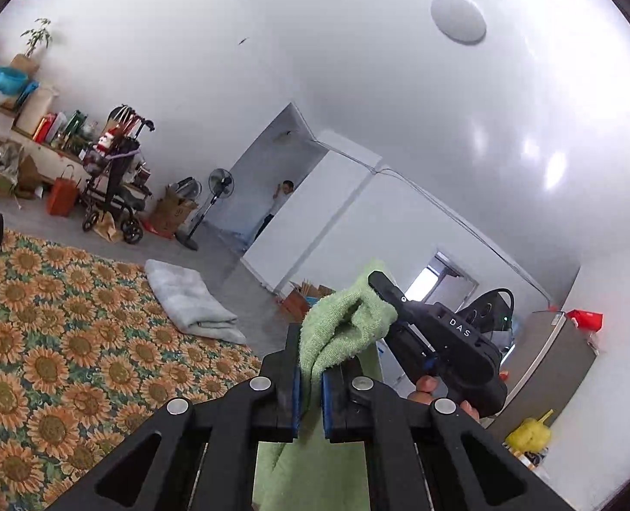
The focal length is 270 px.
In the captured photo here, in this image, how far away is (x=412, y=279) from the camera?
3482mm

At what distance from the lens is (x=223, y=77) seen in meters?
2.243

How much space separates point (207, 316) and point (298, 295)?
2.969 metres

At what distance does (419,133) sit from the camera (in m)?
2.483

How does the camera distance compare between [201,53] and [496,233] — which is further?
[496,233]

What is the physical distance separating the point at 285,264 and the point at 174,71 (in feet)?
9.937

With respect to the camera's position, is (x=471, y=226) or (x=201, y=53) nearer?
(x=201, y=53)

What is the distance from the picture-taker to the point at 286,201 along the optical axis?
162.95 inches

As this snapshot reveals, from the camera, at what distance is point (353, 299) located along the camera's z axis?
0.335 feet

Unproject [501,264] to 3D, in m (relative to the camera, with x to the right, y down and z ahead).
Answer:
(2.678, 0.107, 3.089)

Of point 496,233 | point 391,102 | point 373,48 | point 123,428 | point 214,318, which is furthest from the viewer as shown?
point 496,233

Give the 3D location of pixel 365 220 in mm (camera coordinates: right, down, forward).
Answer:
(731, -513, 3744)

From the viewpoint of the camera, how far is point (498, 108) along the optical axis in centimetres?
139.6

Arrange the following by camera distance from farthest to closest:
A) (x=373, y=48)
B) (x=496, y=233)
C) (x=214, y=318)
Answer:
1. (x=496, y=233)
2. (x=373, y=48)
3. (x=214, y=318)

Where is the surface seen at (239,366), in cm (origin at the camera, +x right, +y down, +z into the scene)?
(-20.2, 29.6, 63.9)

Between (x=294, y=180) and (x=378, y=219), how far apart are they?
5.457ft

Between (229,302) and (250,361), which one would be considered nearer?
(250,361)

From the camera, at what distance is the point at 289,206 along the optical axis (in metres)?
4.106

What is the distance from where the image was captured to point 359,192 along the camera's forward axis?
3824mm

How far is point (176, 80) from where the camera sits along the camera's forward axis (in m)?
1.875

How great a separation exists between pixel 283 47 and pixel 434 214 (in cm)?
299.5

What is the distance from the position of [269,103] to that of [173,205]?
1771 millimetres

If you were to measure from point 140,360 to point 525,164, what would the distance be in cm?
269.1
